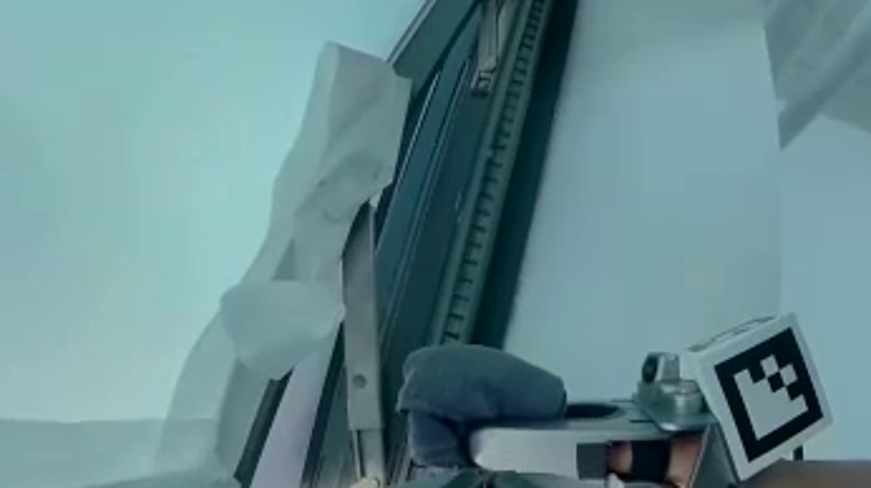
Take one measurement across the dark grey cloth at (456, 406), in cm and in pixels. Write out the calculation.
Physical size ~ 9.3 cm
Edge pixels: (398, 406), (565, 406)
Apparent size = 565 - 398 = 167 px
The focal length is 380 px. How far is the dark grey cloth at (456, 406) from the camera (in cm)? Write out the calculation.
Distance = focal length * physical size / apparent size = 380 * 9.3 / 167 = 21.2 cm
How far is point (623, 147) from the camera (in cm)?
36.9
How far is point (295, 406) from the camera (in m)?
0.348
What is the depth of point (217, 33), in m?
0.175
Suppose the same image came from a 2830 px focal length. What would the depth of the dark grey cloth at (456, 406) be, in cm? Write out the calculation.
Distance = focal length * physical size / apparent size = 2830 * 9.3 / 167 = 157.6 cm
